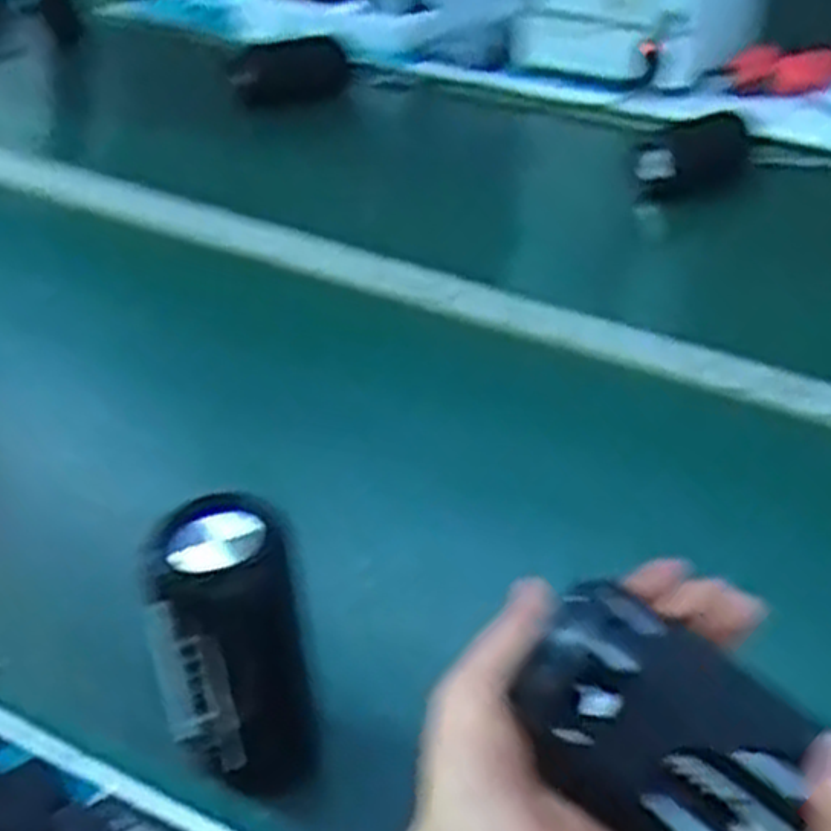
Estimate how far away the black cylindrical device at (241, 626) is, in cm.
56.3
